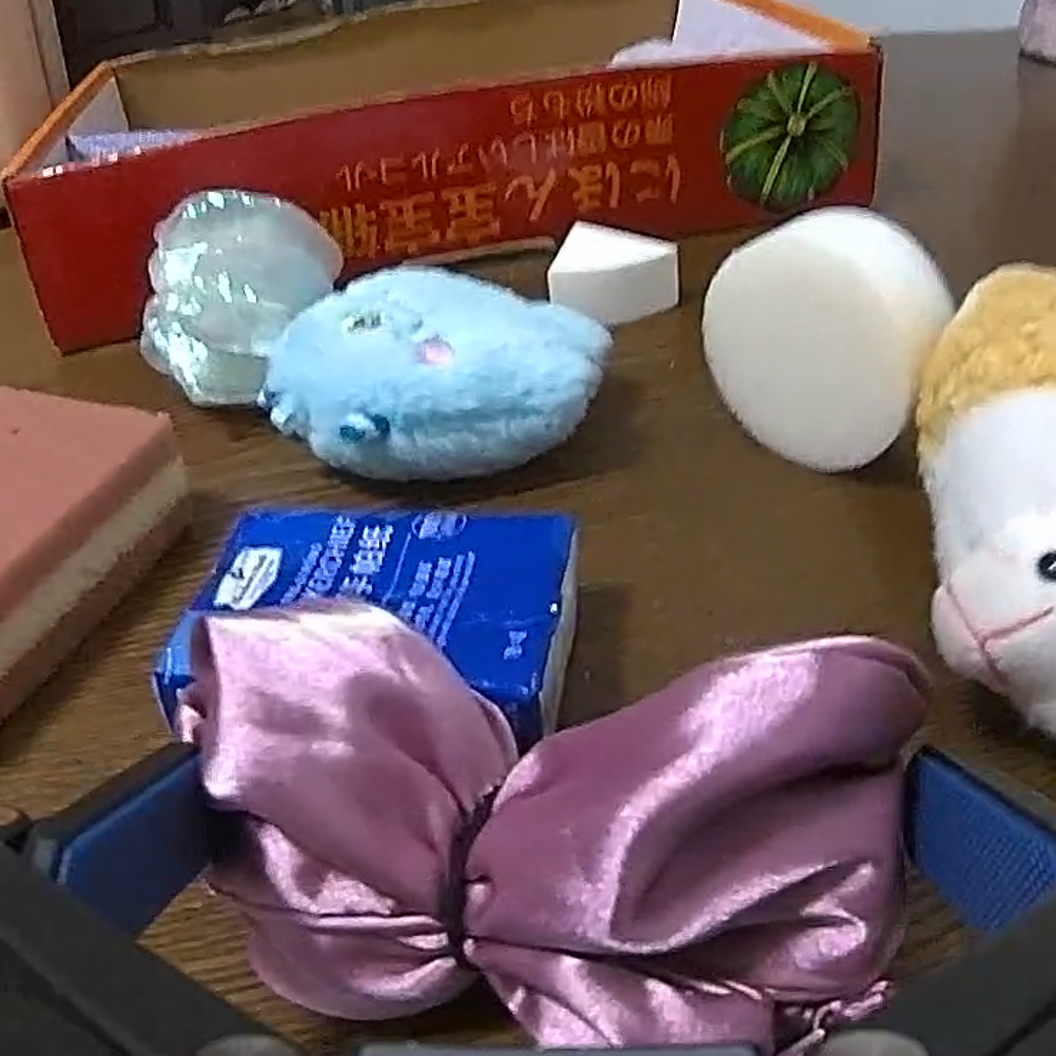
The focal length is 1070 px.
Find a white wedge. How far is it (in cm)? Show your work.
Pixel: (611, 269)
Endpoints: (551, 262), (680, 294)
Apparent size = sqrt((680 - 551)^2 + (294 - 262)^2) = 133 px
Actual size: about 4.4 cm
Distance from the camera = focal length * actual size / apparent size = 1070 * 4.4 / 133 = 35.4 cm
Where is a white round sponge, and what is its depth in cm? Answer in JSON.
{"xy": [820, 355], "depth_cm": 24.9}
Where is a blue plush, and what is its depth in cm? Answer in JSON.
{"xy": [441, 389], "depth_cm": 25.4}
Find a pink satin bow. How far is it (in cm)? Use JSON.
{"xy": [554, 847], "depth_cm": 12.1}
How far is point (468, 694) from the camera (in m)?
0.143
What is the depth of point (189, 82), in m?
0.525
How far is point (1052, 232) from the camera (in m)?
0.396
